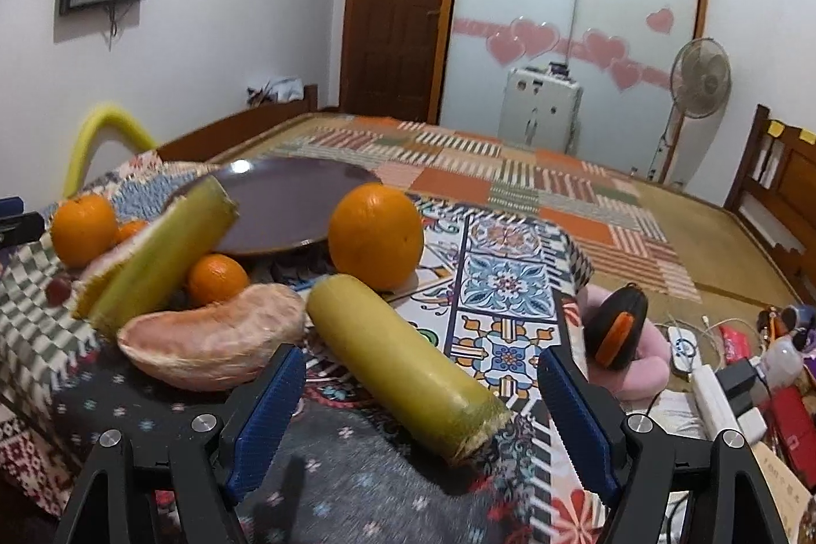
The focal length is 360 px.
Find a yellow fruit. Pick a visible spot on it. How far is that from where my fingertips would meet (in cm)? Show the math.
Where the fingertips would meet: pixel (421, 359), depth ≈ 12.9 cm
Yellow fruit: pixel (376, 227), depth ≈ 19.4 cm
Forward = object depth - fingertip depth = 19.4 - 12.9 = 6.5 cm
Right of the fingertips ≈ -2.4 cm
Down from the fingertips ≈ -5.4 cm
Total distance = √(forward² + right² + down²) = √(6.5² + (-2.4)² + (-5.4)²) = 8.8 cm
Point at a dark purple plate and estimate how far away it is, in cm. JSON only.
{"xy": [286, 198], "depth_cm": 30.3}
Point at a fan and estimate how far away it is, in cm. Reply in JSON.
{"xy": [702, 78], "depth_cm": 108.1}
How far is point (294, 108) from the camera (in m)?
1.239
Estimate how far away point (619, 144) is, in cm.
181.1
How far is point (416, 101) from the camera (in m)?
2.552
